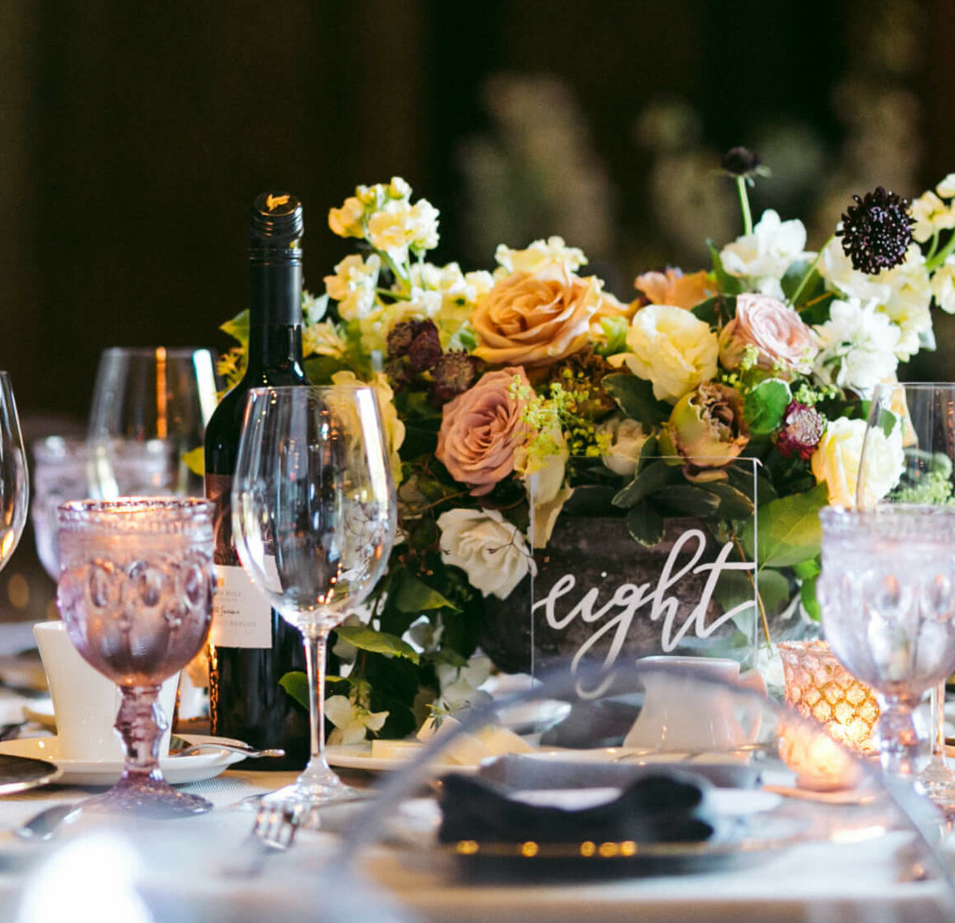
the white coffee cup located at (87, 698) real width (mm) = 69
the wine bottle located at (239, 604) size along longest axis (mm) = 311
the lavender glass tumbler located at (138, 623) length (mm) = 148
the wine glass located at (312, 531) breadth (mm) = 77
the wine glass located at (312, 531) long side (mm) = 210
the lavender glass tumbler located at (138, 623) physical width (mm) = 67
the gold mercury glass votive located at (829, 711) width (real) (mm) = 50
